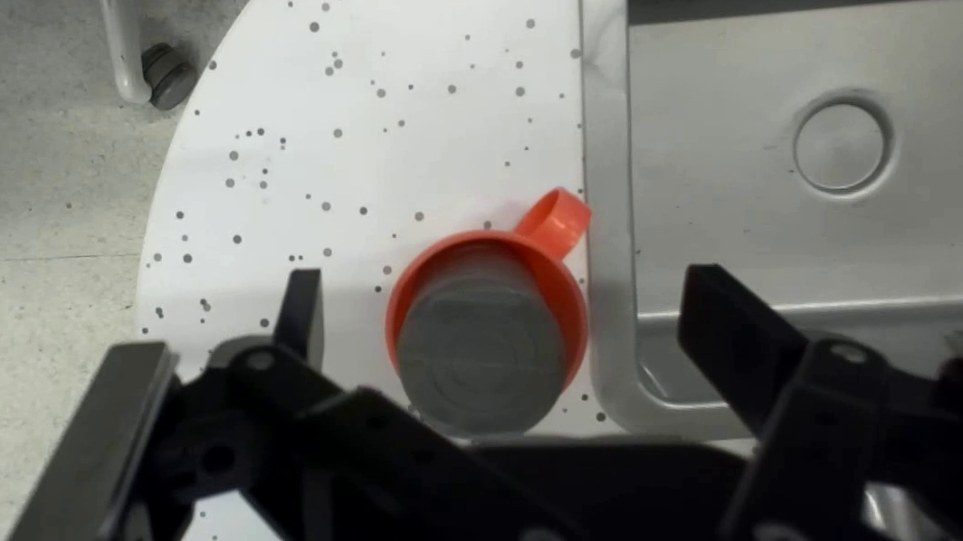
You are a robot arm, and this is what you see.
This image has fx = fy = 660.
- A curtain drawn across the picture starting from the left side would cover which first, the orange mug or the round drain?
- The orange mug
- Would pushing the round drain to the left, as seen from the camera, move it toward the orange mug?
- Yes
